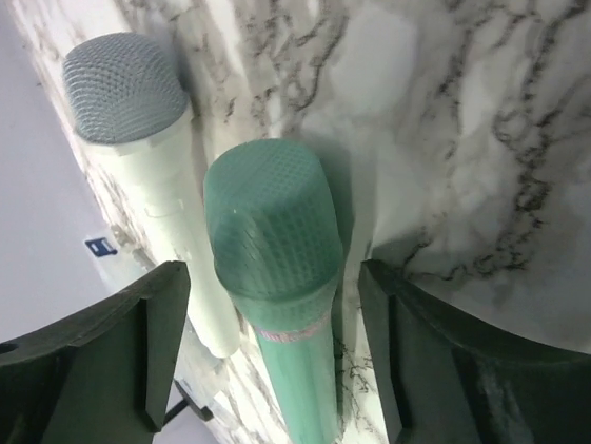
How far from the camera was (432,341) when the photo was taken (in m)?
0.08

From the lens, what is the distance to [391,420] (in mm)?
112

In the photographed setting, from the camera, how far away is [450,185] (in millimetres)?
108

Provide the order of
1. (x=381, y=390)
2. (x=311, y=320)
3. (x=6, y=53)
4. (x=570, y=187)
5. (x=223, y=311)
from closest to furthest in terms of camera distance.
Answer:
(x=570, y=187)
(x=381, y=390)
(x=311, y=320)
(x=223, y=311)
(x=6, y=53)

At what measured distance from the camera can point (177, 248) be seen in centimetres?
22.4

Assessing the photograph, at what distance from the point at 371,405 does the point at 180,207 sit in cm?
14.2

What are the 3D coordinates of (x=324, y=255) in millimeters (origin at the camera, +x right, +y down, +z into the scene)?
(9, 11, 133)

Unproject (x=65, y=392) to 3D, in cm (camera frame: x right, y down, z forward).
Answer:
(-3.8, 2.8, 6.8)

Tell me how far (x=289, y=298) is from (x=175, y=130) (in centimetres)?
8.7

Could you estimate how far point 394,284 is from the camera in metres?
0.11

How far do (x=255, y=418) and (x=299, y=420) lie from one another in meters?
0.29

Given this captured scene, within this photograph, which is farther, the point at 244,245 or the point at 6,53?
the point at 6,53

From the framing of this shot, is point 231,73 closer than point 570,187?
No

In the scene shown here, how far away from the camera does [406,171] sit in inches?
4.58

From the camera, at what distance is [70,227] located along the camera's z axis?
0.51m

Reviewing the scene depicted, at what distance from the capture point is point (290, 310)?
13.8cm

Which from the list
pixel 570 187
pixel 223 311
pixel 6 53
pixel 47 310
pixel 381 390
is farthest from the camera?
pixel 47 310

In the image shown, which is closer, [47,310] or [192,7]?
[192,7]

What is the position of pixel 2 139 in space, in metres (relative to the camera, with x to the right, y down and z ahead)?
(-0.293, -0.082, 0.405)

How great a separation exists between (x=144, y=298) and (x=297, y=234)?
4.6cm

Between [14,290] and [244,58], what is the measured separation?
51.2 centimetres

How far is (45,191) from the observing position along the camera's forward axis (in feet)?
1.53

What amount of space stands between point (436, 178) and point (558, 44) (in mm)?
43
